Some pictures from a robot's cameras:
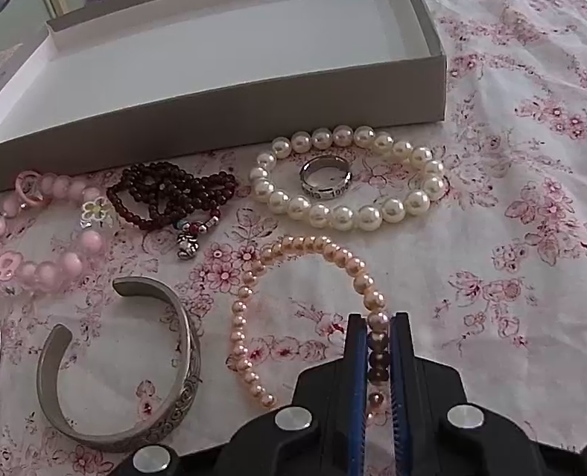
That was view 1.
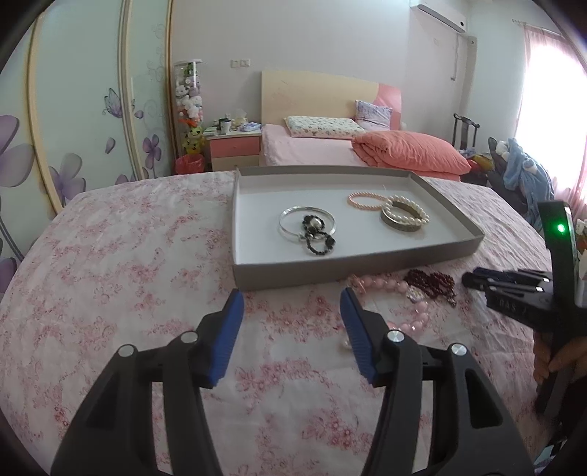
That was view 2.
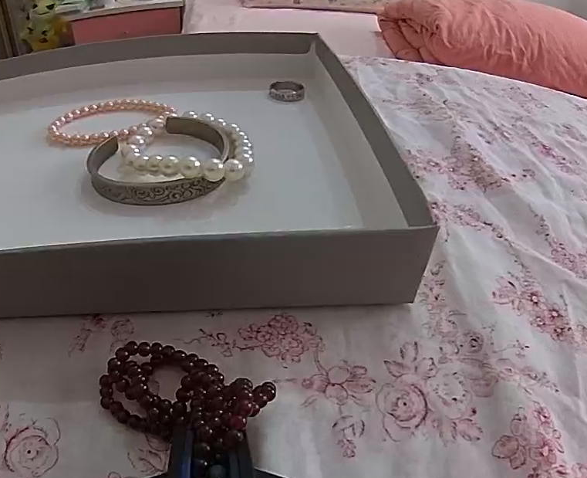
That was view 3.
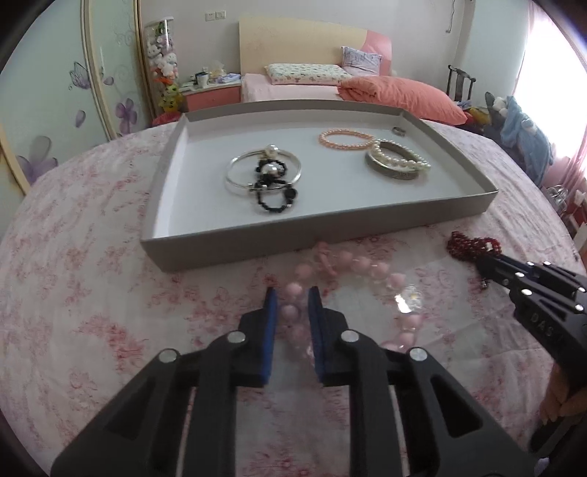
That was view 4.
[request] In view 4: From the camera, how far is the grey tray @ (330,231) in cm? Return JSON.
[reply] {"answer_cm": 13.8}
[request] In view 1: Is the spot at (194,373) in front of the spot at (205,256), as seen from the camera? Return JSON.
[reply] {"answer": true}
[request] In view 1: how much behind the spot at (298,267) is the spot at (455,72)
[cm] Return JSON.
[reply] {"answer_cm": 5.7}
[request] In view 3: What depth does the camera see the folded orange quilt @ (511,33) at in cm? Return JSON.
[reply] {"answer_cm": 97.6}
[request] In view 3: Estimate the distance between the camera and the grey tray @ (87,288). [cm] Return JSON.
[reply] {"answer_cm": 13.9}
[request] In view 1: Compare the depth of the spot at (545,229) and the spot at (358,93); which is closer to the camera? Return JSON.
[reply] {"answer": "spot at (545,229)"}
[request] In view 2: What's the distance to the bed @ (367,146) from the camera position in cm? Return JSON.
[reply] {"answer_cm": 137.1}
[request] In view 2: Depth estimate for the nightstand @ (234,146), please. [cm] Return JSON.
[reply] {"answer_cm": 176.7}
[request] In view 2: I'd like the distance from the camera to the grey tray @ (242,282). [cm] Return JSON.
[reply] {"answer_cm": 18.8}
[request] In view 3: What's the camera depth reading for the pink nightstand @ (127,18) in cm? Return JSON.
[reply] {"answer_cm": 165.6}
